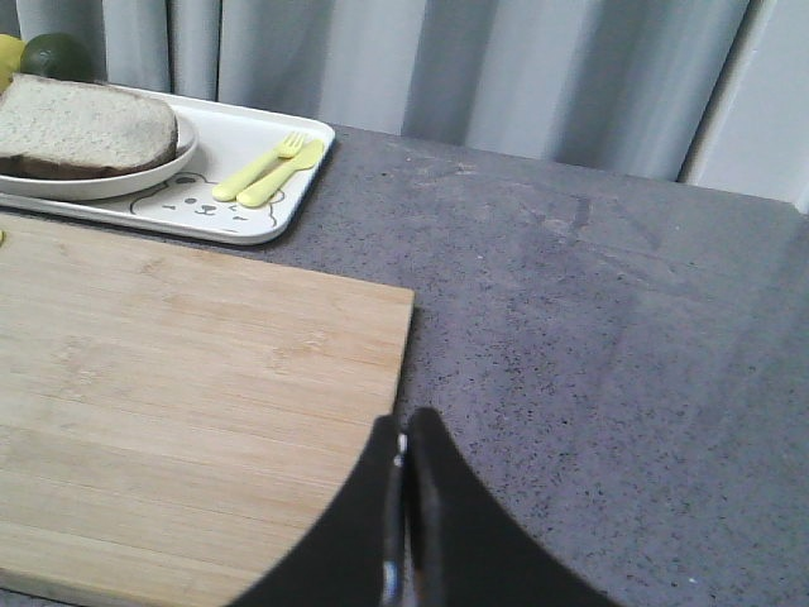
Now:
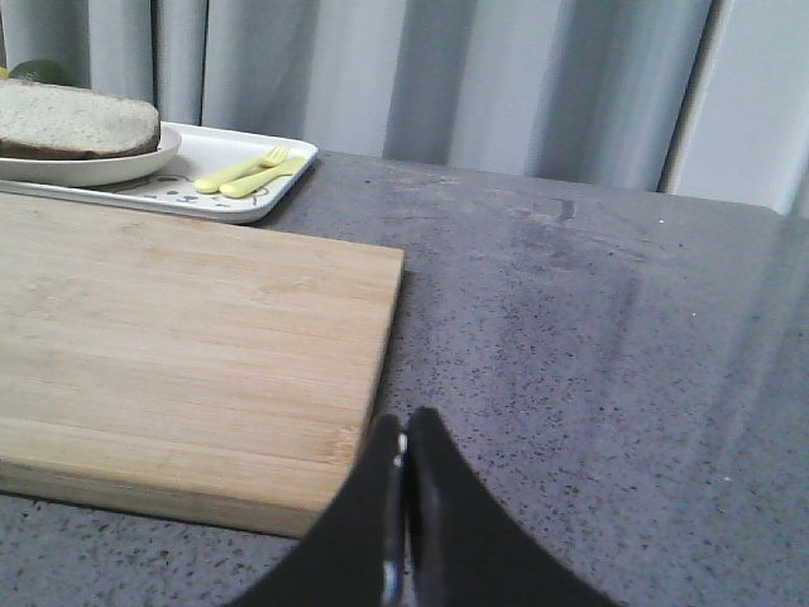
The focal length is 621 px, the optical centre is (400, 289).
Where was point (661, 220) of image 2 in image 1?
[677, 226]
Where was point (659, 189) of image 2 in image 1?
[680, 177]
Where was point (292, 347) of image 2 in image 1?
[304, 433]
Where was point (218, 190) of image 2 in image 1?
[235, 198]
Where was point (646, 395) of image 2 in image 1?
[631, 475]
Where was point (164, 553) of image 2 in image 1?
out of view
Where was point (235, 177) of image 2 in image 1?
[253, 179]
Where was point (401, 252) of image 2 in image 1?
[411, 293]
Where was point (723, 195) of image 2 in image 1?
[745, 189]
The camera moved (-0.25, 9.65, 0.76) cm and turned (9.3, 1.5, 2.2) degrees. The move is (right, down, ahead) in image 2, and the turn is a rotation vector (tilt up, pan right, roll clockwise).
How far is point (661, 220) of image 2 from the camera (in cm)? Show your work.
In image 1: (677, 226)
Lens distortion: small
Corrected for the turn = (677, 226) rotated by (-9.3, -1.5, -2.2) degrees = (656, 317)
Shift in y = 317 - 220 = 97 px
Pixels from centre = 317 - 289 = 28 px
Depth = (focal length * move down - pixels from centre * move ahead) / shift = (621 * 9.65 - 28 * 0.76) / 97 = (5992.65 - 21.28) / 97 = 5971.37 / 97 = 61.6 cm
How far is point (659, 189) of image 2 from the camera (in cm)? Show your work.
In image 1: (680, 177)
Lens distortion: small
Corrected for the turn = (680, 177) rotated by (-9.3, -1.5, -2.2) degrees = (654, 270)
Shift in y = 270 - 189 = 81 px
Pixels from centre = 270 - 289 = -19 px
Depth = (focal length * move down - pixels from centre * move ahead) / shift = (621 * 9.65 - (-19) * 0.76) / 81 = (5992.65 - (-14.44)) / 81 = 6007.09 / 81 = 74.2 cm
